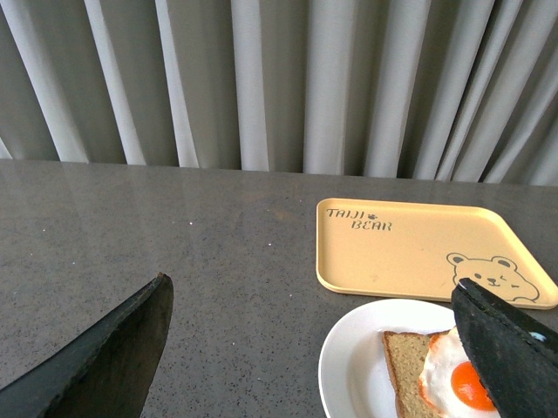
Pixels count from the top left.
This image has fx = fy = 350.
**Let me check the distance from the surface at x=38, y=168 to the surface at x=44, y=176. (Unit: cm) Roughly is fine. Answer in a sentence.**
Taking depth into account, the surface at x=38, y=168 and the surface at x=44, y=176 are 5 cm apart.

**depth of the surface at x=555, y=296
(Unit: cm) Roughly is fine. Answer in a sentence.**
The z-distance from the camera to the surface at x=555, y=296 is 44 cm.

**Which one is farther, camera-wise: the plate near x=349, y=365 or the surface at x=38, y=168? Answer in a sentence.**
Of the plate near x=349, y=365 and the surface at x=38, y=168, the one farther from the camera is the surface at x=38, y=168.

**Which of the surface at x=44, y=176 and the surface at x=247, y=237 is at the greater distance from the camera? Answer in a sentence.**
Between the surface at x=44, y=176 and the surface at x=247, y=237, the greater distance from the camera belongs to the surface at x=44, y=176.

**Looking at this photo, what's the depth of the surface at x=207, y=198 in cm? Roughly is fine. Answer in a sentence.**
The surface at x=207, y=198 lies at roughly 66 cm from the camera.

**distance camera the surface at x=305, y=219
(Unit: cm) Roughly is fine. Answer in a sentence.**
The range from the camera to the surface at x=305, y=219 is 59 cm.

